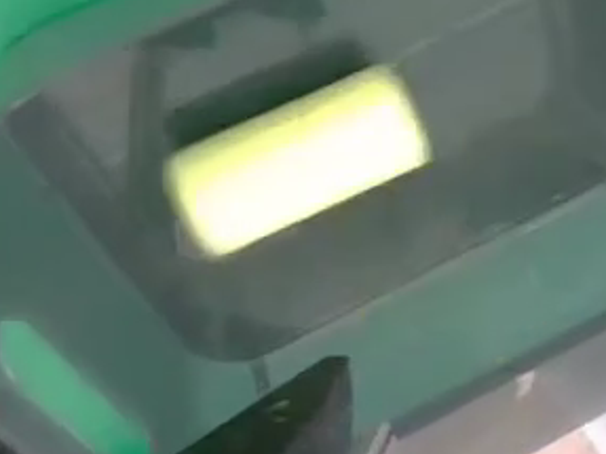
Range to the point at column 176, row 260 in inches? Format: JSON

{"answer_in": 8.5}

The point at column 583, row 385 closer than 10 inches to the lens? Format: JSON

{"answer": true}

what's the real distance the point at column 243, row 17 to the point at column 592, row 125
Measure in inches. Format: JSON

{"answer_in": 4.6}

